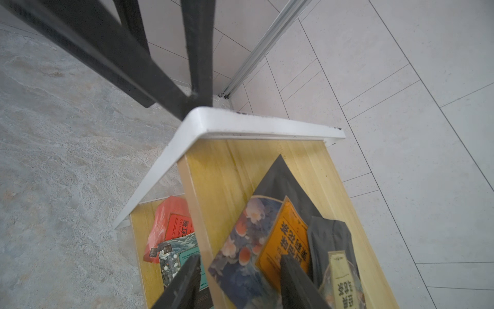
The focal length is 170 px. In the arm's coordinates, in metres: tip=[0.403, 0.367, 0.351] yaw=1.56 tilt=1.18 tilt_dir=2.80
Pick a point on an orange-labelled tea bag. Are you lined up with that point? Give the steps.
Orange-labelled tea bag: at (270, 240)
Where the gripper would land, going straight down: (240, 262)
Gap right in the image ≈ 0.006 m
Gap up in the image ≈ 0.009 m
Image right, in the arm's axes = (cos(yaw), sin(yaw)) = (cos(1.56), sin(1.56)) = (0.011, 1.000)
Image up, in the arm's axes = (-sin(yaw), cos(yaw)) = (-1.000, 0.011)
Move = gap right × image right + gap up × image up = 0.006 × (0.011, 1.000) + 0.009 × (-1.000, 0.011) = (-0.009, 0.006) m
Target = tip + move = (0.403, 0.367) + (-0.009, 0.006) = (0.394, 0.373) m
Distance to move = √((-0.009)² + 0.006²) = 0.011 m
Lined up (within 0.02 m)? 0.011 < 0.02, so yes
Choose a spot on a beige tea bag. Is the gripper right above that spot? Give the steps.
Beige tea bag: at (344, 277)
Where the gripper would land, going straight down: (240, 262)
Gap right in the image ≈ 0.079 m
Gap up in the image ≈ -0.004 m
Image right, in the arm's axes = (cos(yaw), sin(yaw)) = (cos(1.56), sin(1.56)) = (0.011, 1.000)
Image up, in the arm's axes = (-sin(yaw), cos(yaw)) = (-1.000, 0.011)
Move = gap right × image right + gap up × image up = 0.079 × (0.011, 1.000) + (-0.004) × (-1.000, 0.011) = (0.005, 0.079) m
Target = tip + move = (0.403, 0.367) + (0.005, 0.079) = (0.408, 0.446) m
Distance to move = √(0.005² + 0.079²) = 0.079 m
Lined up (within 0.02 m)? 0.079 ≥ 0.02, so no
